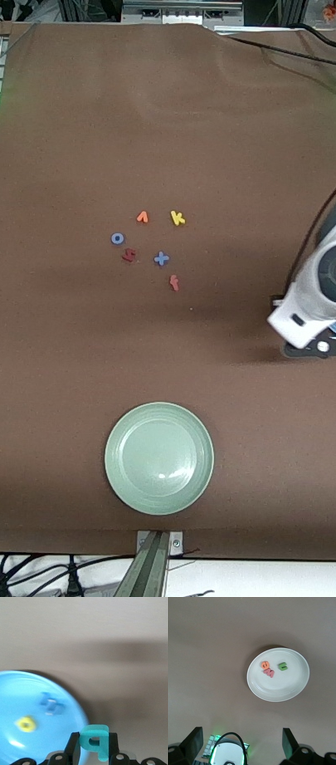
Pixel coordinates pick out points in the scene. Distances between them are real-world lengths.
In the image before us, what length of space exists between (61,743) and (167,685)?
0.615 ft

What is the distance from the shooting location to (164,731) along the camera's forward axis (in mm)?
264

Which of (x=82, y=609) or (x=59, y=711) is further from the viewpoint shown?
(x=59, y=711)

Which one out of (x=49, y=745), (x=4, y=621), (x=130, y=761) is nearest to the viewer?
(x=130, y=761)

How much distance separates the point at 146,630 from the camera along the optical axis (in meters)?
0.223

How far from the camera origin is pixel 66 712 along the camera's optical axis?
10.95 inches

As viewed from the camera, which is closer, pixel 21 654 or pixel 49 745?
pixel 21 654

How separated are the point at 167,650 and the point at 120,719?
123 mm

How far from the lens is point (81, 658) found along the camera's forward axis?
0.254 m

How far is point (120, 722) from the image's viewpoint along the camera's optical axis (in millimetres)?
274

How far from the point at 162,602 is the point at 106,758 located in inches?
7.44

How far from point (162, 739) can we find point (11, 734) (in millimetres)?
246

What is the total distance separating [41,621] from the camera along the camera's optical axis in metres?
0.249

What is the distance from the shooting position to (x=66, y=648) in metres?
0.254

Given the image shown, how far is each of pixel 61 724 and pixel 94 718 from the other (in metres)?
0.051

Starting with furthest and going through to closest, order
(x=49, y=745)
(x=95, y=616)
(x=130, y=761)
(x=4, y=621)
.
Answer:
(x=49, y=745), (x=4, y=621), (x=95, y=616), (x=130, y=761)

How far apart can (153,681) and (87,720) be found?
117 mm

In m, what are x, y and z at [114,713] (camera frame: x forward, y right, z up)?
(0.271, 0.047, -0.050)

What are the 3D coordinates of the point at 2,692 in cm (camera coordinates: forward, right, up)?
(29.0, -12.3, -1.7)

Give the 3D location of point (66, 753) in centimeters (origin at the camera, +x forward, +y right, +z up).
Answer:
(12.8, -1.2, -5.0)

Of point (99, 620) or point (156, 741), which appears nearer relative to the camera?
point (99, 620)

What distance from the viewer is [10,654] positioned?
275 mm

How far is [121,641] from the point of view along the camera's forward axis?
235 mm
